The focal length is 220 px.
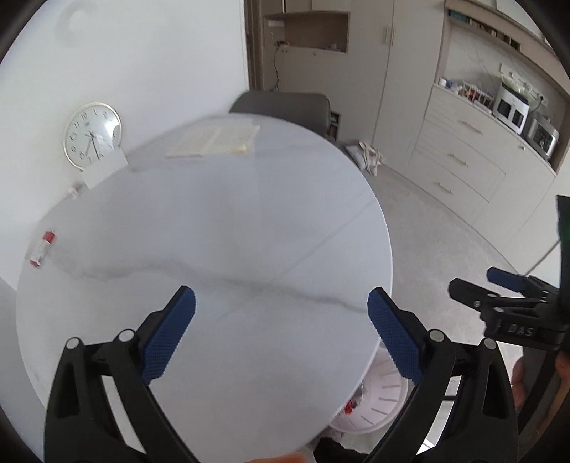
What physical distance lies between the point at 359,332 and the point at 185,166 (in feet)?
2.08

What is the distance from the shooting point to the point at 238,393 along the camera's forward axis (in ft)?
0.85

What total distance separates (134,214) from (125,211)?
0.156ft

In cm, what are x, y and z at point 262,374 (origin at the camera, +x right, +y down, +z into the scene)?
(-2.8, 21.3, 27.9)

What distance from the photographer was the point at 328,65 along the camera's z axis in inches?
62.88

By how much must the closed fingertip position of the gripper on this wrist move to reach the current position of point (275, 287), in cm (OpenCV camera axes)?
(-1.0, 6.2, 24.0)

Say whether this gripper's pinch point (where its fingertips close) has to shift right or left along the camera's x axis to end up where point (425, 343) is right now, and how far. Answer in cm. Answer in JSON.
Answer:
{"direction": "right", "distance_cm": 5.6}

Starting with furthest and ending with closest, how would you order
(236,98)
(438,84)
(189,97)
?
(438,84), (236,98), (189,97)

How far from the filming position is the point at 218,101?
2.827ft

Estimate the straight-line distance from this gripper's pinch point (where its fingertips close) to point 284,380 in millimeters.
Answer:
234

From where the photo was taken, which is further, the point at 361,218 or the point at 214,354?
the point at 361,218

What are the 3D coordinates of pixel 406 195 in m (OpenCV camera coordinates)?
(1.057, -0.306, 1.625)

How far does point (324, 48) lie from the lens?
1.56 metres

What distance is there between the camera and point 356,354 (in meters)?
0.29

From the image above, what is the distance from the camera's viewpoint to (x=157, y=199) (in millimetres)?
520

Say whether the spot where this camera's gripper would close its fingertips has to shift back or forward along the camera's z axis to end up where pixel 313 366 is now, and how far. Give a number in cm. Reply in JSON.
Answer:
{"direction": "forward", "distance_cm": 15.4}

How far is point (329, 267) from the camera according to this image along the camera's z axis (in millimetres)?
393

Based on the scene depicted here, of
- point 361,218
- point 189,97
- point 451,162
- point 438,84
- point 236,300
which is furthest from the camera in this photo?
point 451,162

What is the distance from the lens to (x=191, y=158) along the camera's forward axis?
635mm

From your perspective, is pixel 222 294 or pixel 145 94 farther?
pixel 145 94

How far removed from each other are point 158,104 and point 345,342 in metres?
0.97

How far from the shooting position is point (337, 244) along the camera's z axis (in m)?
0.42

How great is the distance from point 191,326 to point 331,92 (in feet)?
7.26

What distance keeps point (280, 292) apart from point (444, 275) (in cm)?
136.1

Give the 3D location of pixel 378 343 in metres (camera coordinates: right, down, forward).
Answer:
(0.158, 0.183, 0.300)

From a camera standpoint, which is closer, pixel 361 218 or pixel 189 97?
pixel 361 218

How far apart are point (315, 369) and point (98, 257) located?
540mm
